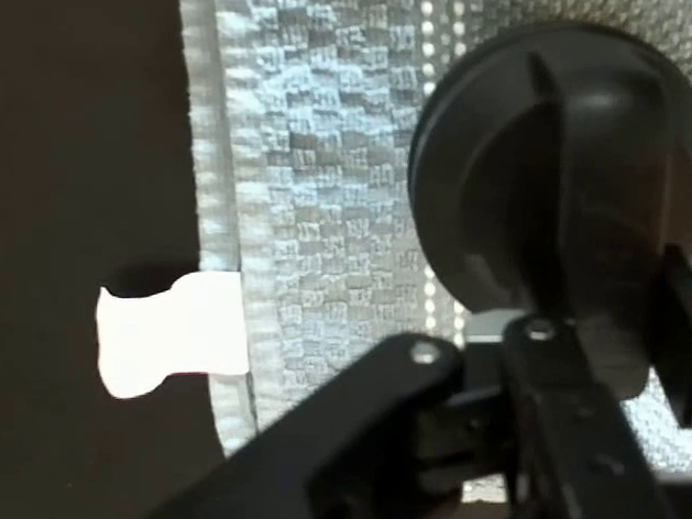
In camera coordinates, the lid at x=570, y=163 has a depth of 14.7 cm.
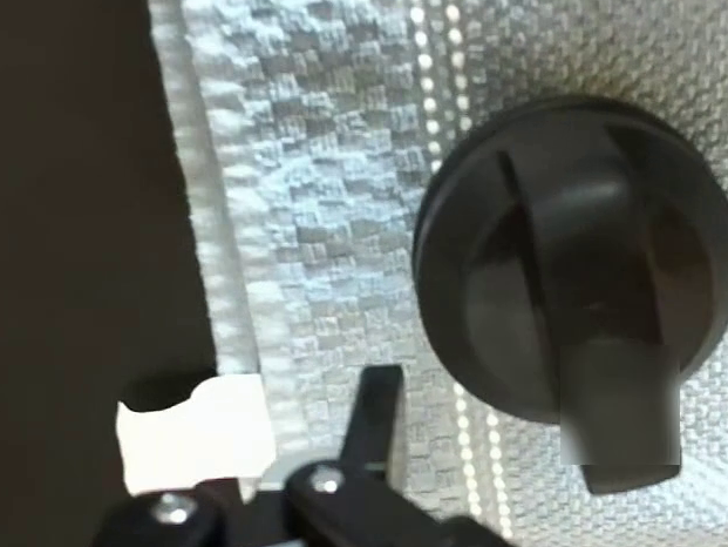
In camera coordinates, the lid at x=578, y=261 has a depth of 16.6 cm.
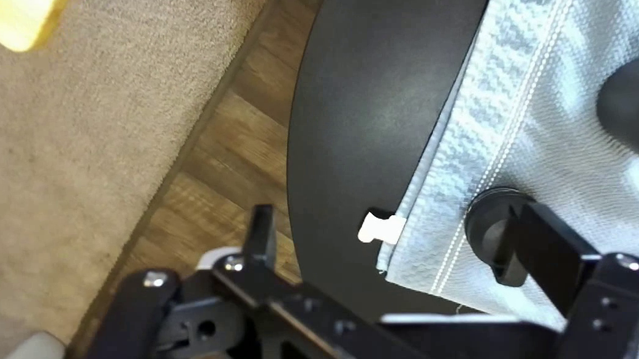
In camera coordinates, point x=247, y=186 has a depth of 131.5 cm.
